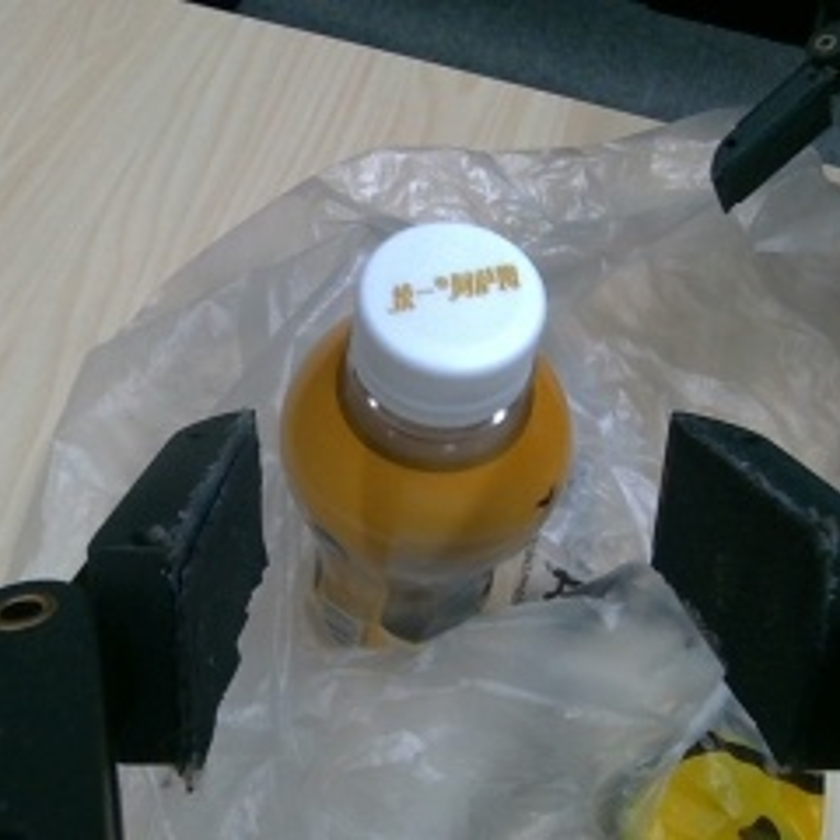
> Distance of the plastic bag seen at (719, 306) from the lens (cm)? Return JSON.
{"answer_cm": 32}
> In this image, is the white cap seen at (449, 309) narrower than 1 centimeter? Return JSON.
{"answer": false}
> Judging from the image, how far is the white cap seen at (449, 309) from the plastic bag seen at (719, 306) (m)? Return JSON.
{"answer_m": 0.24}
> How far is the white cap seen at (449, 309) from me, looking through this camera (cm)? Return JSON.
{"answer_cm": 11}
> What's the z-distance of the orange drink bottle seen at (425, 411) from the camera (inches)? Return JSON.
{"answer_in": 5}
